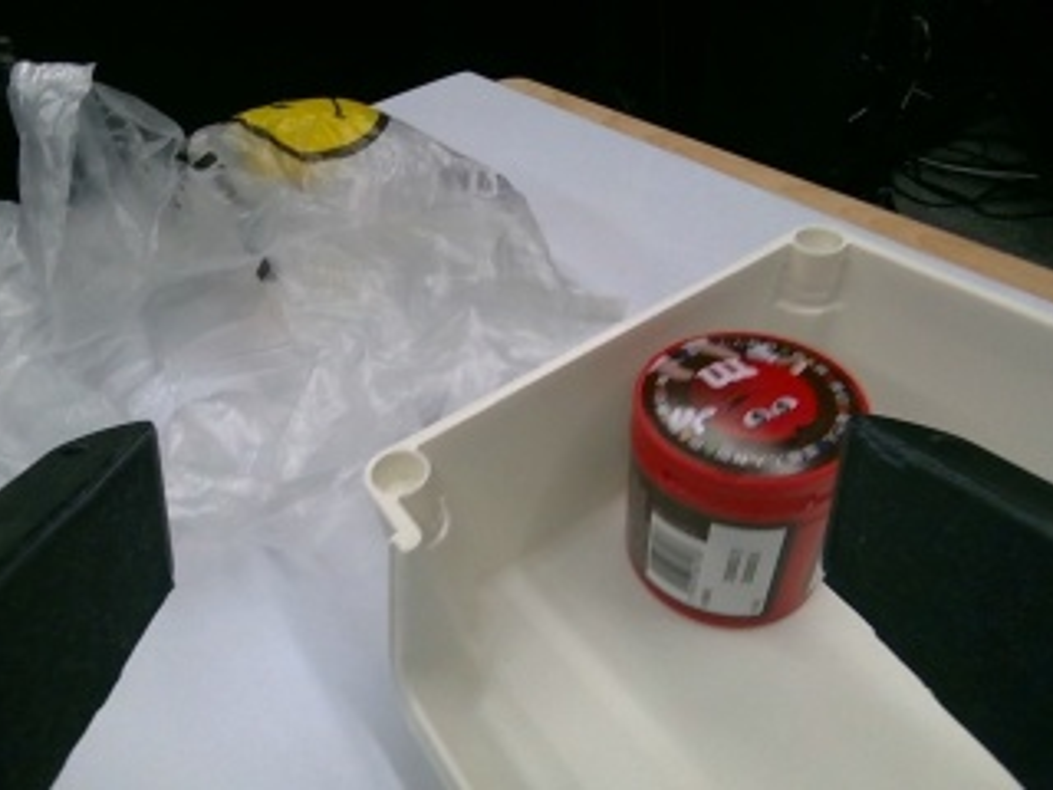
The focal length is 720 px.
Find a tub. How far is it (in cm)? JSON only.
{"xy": [738, 478], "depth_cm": 18.9}
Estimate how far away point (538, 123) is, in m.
0.551
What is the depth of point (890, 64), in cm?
154.6
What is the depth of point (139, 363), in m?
0.324
